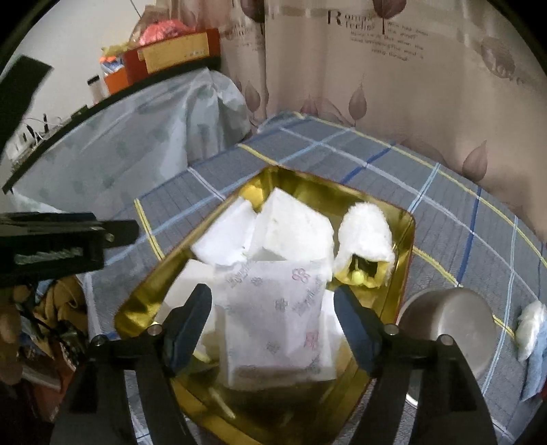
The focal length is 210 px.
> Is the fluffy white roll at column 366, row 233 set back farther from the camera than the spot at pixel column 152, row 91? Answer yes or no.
no
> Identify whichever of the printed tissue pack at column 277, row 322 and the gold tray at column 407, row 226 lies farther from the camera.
the gold tray
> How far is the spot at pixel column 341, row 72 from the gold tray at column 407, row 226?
about 0.407 metres
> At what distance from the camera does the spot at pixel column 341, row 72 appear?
about 0.363 metres
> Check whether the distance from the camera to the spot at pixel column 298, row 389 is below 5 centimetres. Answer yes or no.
no
